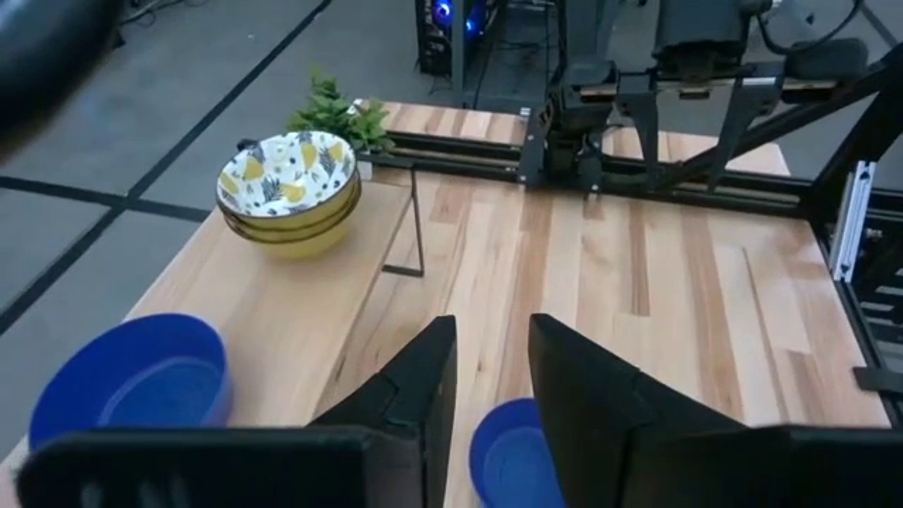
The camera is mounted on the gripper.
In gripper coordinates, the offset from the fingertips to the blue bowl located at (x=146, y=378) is 25.8 centimeters left, 15.9 centimeters down and 21.1 centimeters forward.
